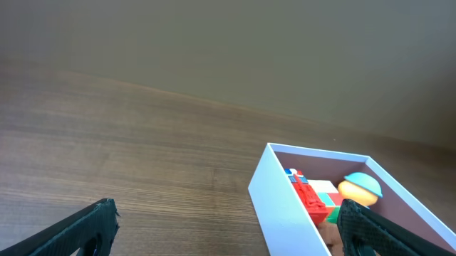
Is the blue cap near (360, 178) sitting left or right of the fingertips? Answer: right
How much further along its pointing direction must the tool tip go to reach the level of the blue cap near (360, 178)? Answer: 0.200m
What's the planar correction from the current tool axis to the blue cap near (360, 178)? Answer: 0.194m right and 0.142m down
